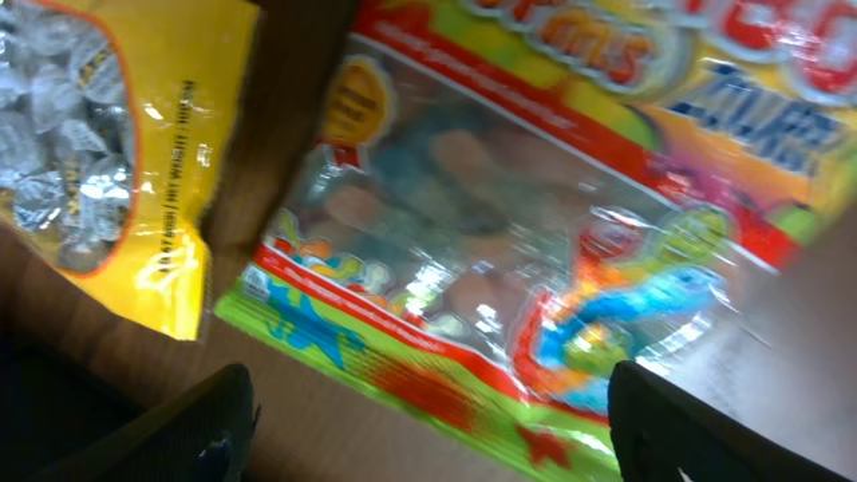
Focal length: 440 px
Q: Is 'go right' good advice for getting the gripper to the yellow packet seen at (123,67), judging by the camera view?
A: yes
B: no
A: B
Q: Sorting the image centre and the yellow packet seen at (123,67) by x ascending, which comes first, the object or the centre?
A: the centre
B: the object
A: B
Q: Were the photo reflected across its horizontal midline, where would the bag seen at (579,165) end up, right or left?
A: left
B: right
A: B
